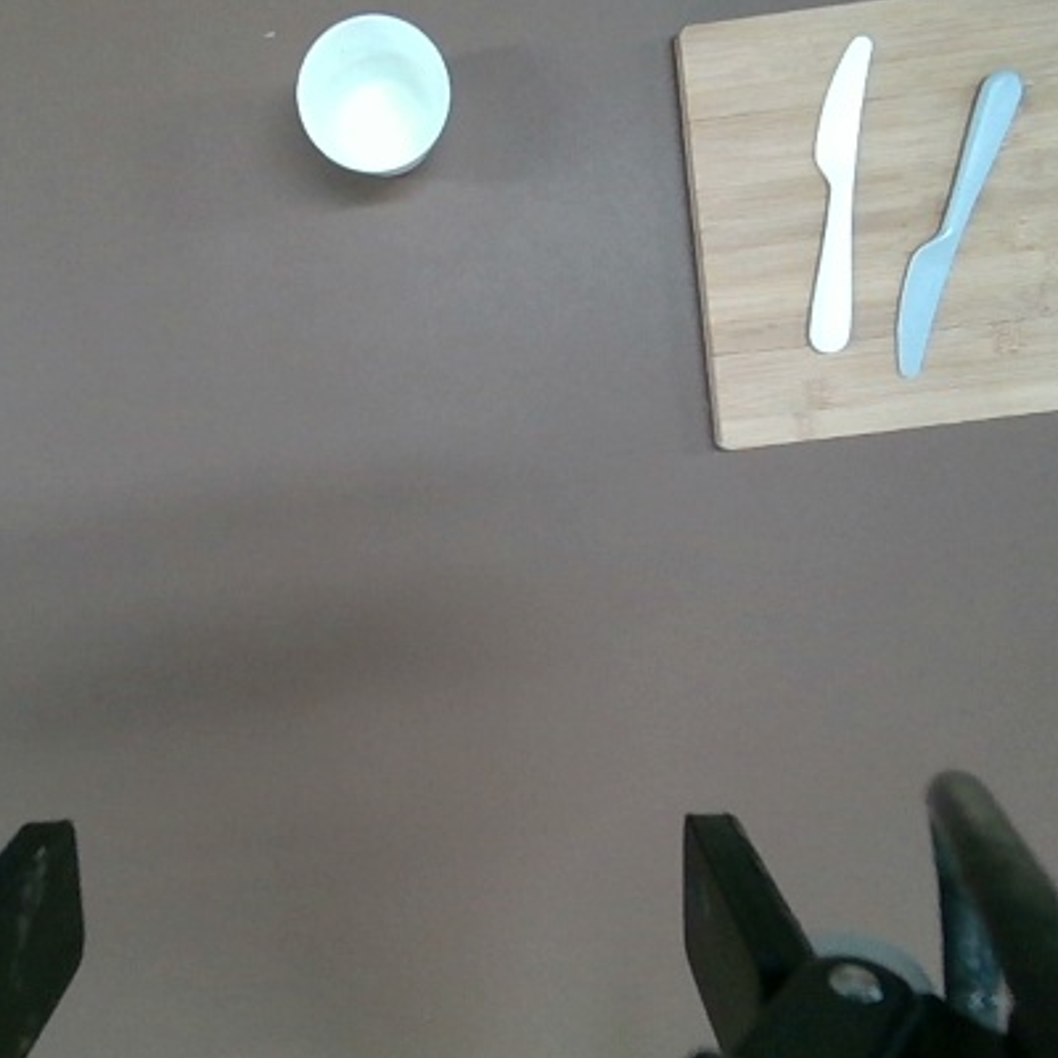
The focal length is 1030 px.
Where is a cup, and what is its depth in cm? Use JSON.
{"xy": [374, 91], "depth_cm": 54.0}
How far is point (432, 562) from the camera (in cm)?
61.8
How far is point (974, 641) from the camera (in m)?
0.613
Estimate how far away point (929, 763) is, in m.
0.622
